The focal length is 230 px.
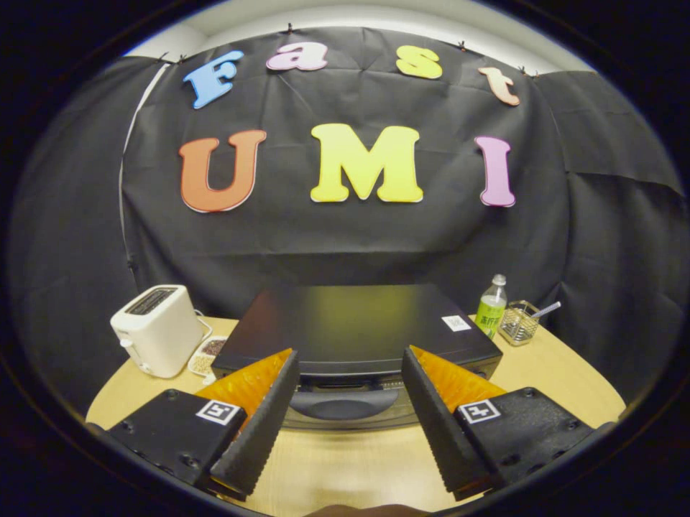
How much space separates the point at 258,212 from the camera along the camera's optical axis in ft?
2.093

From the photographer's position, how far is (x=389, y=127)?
612 millimetres

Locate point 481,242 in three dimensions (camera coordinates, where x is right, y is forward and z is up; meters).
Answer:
(0.480, 0.712, 0.067)

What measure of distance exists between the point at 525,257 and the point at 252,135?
44.27 inches

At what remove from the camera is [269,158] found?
1.978ft

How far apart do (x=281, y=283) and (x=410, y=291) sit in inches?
17.15

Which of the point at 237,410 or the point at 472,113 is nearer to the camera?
the point at 237,410

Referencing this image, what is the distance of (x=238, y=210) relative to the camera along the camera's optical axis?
2.063ft

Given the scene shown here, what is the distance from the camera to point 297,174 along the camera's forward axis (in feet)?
2.054

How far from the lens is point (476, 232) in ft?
2.303

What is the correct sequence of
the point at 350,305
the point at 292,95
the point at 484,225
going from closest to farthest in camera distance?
the point at 350,305
the point at 292,95
the point at 484,225

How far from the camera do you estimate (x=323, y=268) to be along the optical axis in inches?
27.39

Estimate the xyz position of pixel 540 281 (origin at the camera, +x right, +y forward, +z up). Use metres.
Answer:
(0.888, 0.767, -0.115)

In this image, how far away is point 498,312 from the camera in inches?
15.85

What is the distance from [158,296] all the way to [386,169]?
0.724 metres

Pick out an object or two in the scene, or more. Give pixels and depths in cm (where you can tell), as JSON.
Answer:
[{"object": "wooden table", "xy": [346, 467]}, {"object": "black toaster oven", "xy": [354, 327], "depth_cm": 28.3}, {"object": "small wire basket", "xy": [520, 323]}, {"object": "dark handle", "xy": [344, 404], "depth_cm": 17.9}, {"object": "white pop-up toaster", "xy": [156, 329]}, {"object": "green bottle", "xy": [492, 306], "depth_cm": 40.8}]

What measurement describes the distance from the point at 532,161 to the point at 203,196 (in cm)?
124.3

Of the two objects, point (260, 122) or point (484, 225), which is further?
point (484, 225)
